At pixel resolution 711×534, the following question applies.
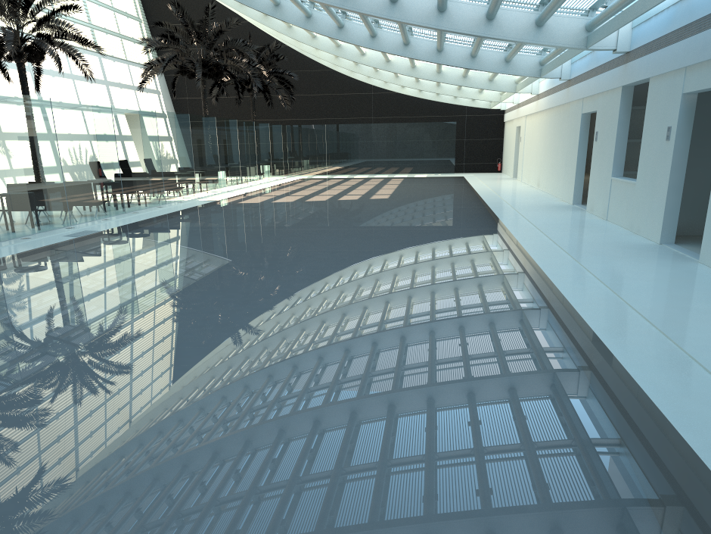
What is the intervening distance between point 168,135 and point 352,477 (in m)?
19.6

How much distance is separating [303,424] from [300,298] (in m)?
3.75

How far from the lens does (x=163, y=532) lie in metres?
2.87

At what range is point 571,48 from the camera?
1407 cm

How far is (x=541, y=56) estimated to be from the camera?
1983 centimetres

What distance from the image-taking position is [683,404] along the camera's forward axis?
4327 millimetres

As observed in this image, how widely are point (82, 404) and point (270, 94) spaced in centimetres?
3659

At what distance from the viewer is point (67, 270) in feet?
32.4

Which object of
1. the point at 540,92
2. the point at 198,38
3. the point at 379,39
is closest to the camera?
the point at 379,39

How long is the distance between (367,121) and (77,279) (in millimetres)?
31337

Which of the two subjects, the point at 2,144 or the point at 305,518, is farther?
the point at 2,144

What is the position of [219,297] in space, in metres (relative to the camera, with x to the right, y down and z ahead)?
(-1.61, 0.36, 7.90)

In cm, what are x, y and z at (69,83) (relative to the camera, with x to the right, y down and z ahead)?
(-1178, -736, 2907)

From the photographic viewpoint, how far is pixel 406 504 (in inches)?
122

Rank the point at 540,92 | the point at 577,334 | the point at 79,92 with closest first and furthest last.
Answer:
the point at 577,334 → the point at 540,92 → the point at 79,92

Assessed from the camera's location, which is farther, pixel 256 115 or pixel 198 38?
pixel 256 115

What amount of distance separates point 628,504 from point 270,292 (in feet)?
18.5

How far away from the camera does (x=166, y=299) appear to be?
7.82m

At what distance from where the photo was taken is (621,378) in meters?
4.88

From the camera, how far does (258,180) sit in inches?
1263

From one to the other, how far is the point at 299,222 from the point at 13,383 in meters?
11.1

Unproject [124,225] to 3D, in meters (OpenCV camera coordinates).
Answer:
(-5.37, -0.93, 15.77)

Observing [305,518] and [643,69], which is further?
[643,69]
